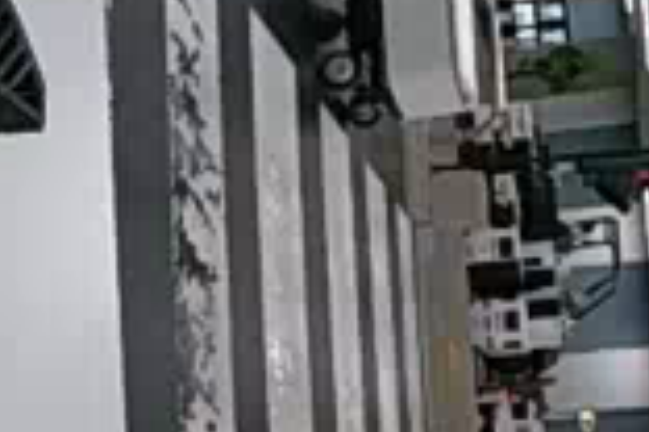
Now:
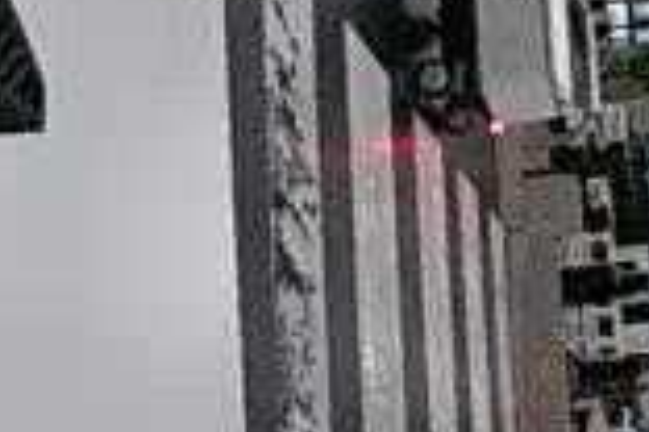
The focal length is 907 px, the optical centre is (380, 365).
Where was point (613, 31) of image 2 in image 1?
[520, 31]
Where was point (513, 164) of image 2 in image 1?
[421, 158]
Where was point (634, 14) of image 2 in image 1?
[540, 15]
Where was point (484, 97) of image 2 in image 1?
[391, 90]
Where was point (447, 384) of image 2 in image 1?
[354, 376]
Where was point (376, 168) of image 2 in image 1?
[281, 158]
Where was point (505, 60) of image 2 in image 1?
[411, 54]
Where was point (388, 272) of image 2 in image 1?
[294, 263]
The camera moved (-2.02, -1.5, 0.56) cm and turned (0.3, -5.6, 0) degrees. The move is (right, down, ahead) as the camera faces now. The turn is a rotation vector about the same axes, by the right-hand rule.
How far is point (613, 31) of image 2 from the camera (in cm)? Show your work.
Match in image 1: (520, 31)
Lens distortion: small
Without the rotation = (520, 31) rotated by (-0.3, 5.6, 0) degrees = (612, 30)
Parallax in x = 612 - 613 = -1 px, too small to triangulate
Estimated depth ≈ 1371.1 cm
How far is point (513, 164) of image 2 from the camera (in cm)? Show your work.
Match in image 1: (421, 158)
Lens distortion: small
Without the rotation = (421, 158) rotated by (-0.3, 5.6, 0) degrees = (510, 161)
Parallax in x = 510 - 513 = -3 px, too small to triangulate
Estimated depth ≈ 671.1 cm
